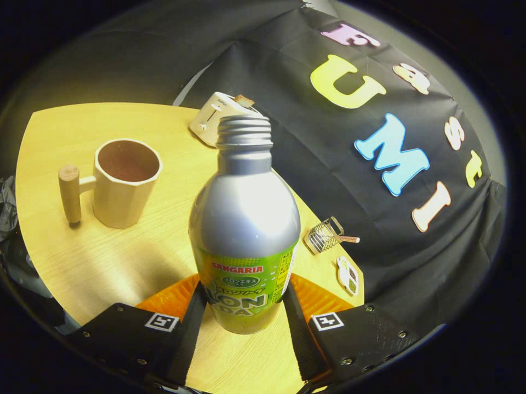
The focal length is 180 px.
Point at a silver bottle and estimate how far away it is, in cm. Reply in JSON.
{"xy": [244, 218], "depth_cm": 7.8}
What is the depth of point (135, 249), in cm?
21.1
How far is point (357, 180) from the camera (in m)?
0.643
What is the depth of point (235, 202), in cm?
8.0
